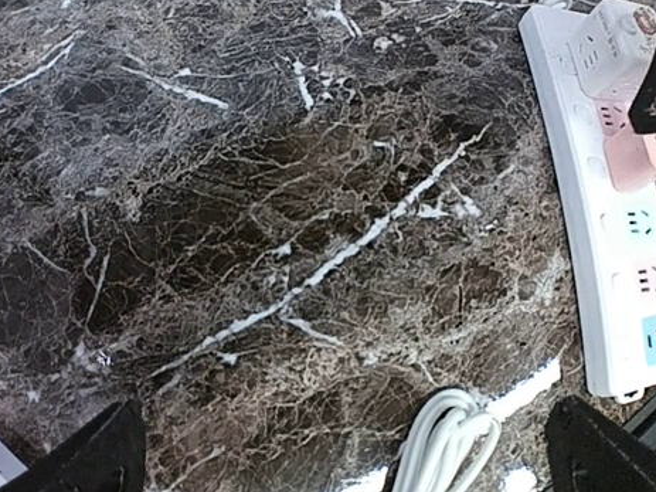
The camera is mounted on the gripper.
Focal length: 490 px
How far ahead of the fingertips, along the approach axis, is the power strip at pixel (634, 349)? [mm]

135 millimeters

Determine the left-right offset of the power strip at pixel (634, 349) from the fingertips. [mm]

189 millimeters right

